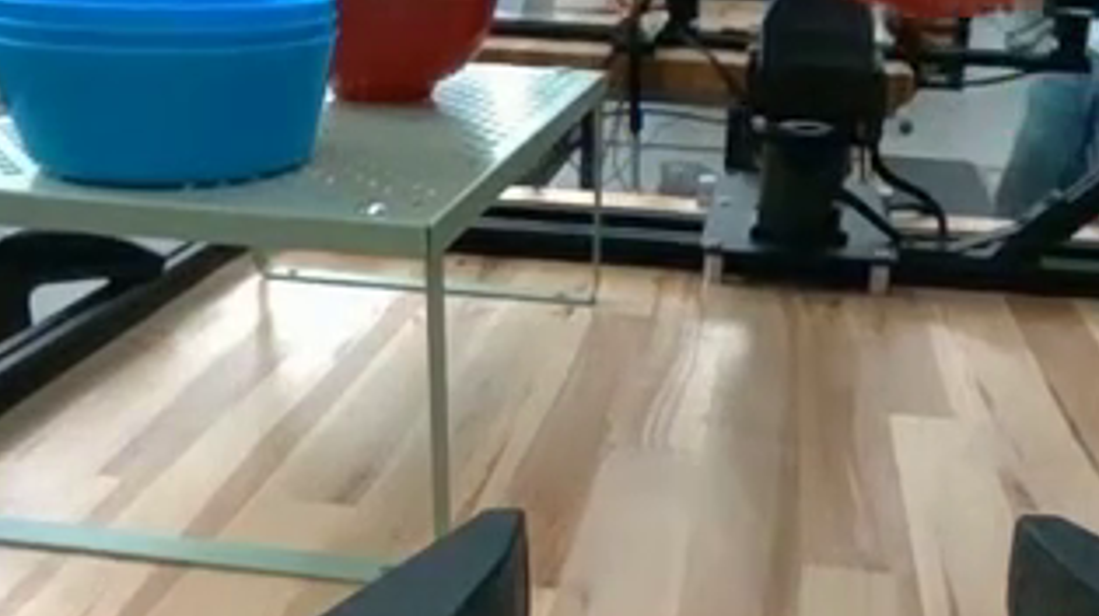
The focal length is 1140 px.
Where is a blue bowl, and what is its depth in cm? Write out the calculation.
Pixel: (138, 120)
Opposite edges: (154, 187), (155, 54)
Size in pixels = √((155 - 154)² + (187 - 54)²) = 133 px
Real size ≈ 4.4 cm
Depth = focal length · real size / size in pixels = 1140 · 4.4 / 133 = 37.7 cm
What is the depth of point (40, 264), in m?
0.611
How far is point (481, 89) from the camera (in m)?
0.588
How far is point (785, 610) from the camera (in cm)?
41.0
